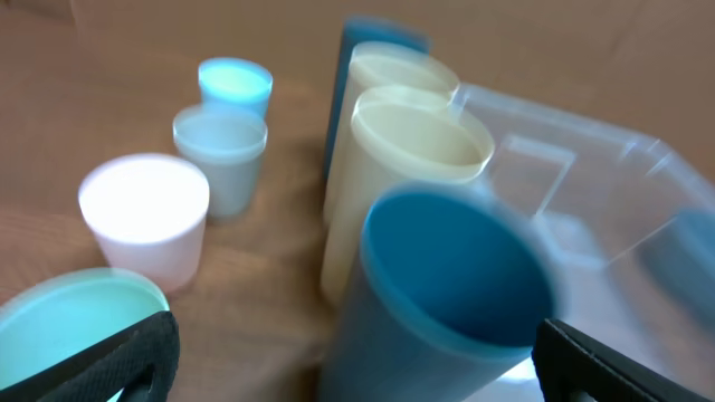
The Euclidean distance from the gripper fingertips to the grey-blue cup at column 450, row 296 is 13.5cm.
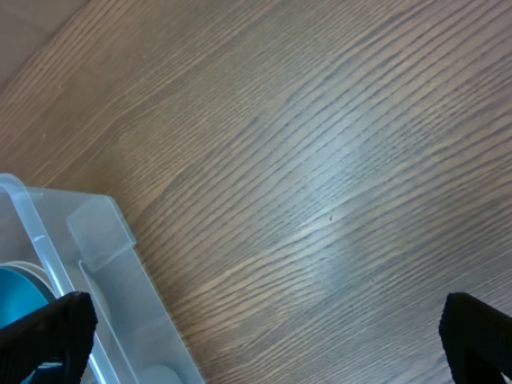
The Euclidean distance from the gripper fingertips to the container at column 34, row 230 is 27.8cm.
